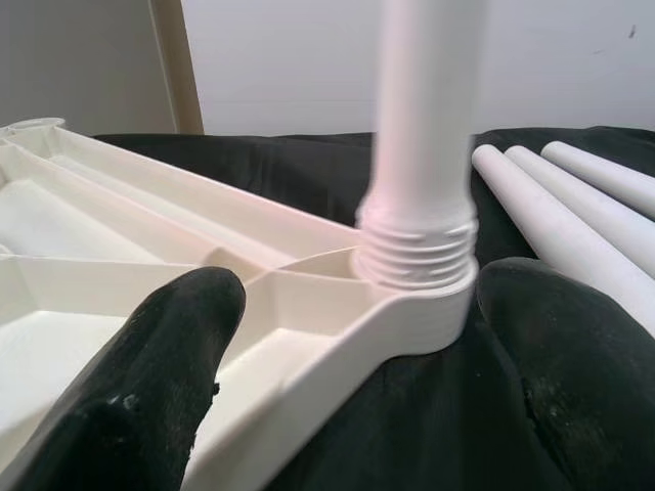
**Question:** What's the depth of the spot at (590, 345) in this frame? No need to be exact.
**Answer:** approximately 7 centimetres

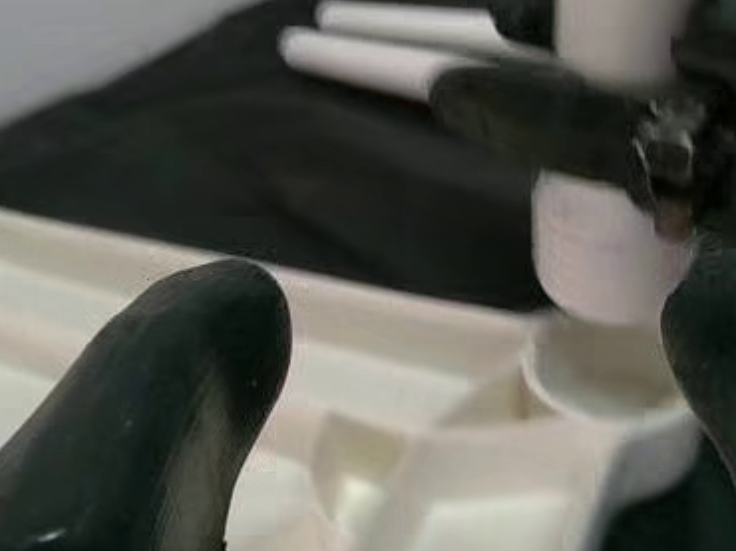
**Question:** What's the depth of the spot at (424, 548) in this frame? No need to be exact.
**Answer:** approximately 25 centimetres

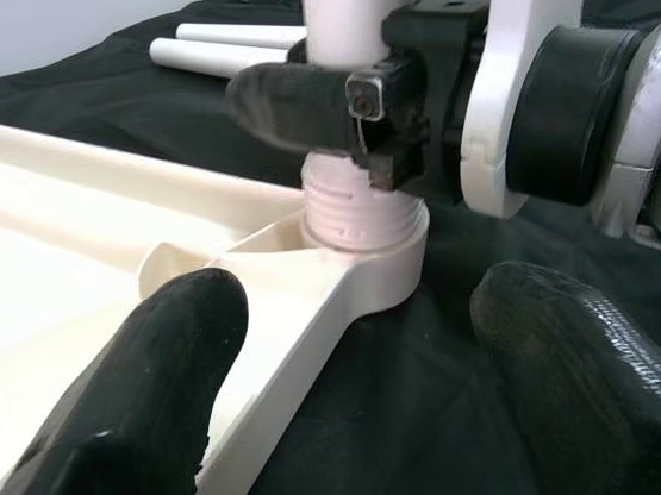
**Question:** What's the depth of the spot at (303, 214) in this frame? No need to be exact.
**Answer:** approximately 22 centimetres

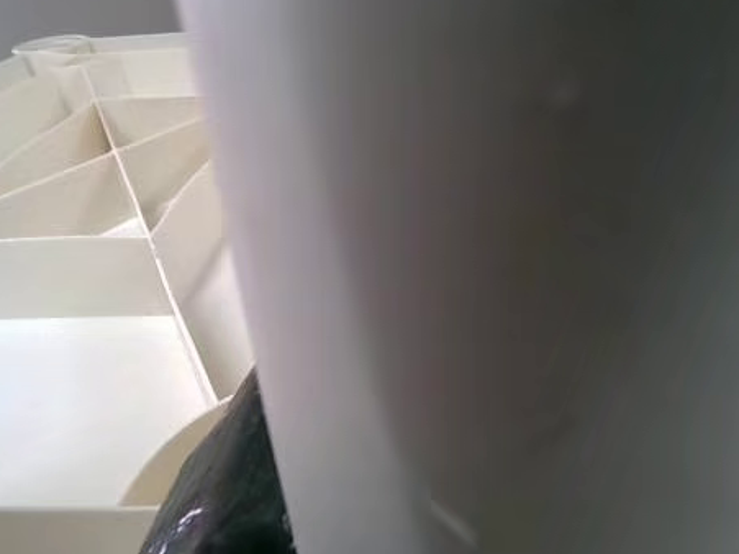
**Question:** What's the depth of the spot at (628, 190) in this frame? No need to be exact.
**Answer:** approximately 5 centimetres

